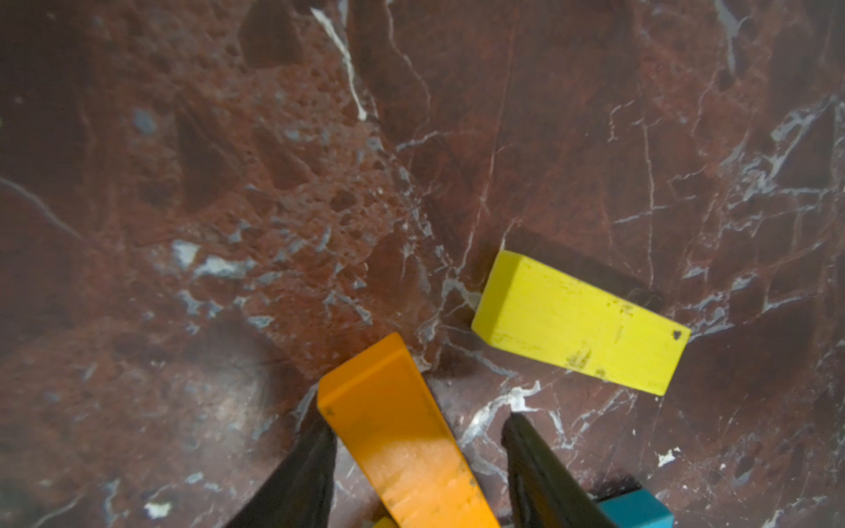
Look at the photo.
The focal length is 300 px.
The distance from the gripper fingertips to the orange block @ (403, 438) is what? Roughly 11mm.
